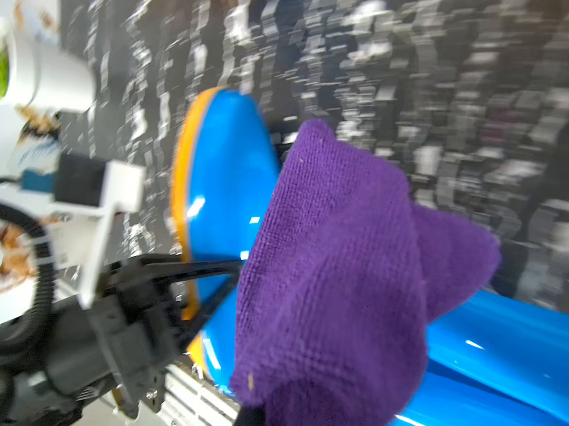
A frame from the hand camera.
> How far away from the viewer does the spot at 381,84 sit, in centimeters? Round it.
19 cm.
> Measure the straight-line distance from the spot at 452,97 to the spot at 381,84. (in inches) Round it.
2 in.
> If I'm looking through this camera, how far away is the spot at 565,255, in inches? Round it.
5 in.
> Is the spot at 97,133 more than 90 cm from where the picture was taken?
Nope.
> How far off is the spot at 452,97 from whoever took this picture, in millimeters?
163 mm.
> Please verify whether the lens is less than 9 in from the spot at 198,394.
Nope.
